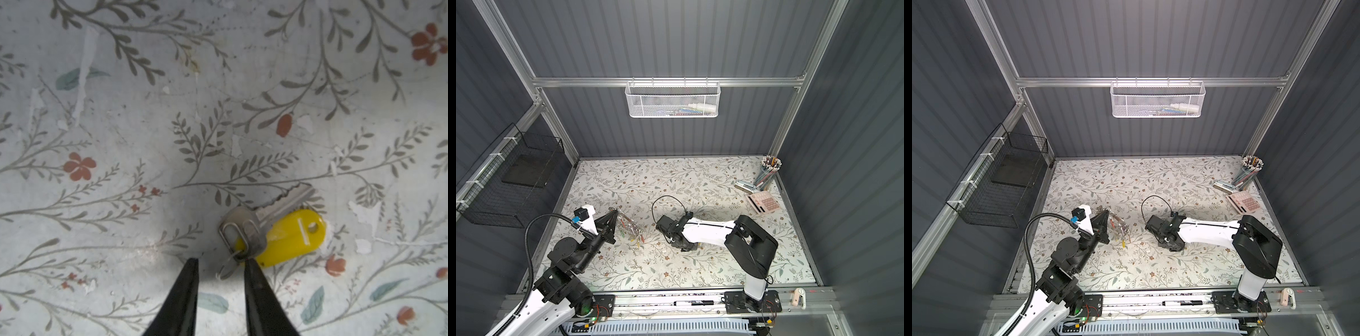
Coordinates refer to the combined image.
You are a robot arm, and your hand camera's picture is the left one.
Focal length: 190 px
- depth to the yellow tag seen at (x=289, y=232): 10.4 cm
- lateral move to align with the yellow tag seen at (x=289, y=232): Right by 3.6 cm
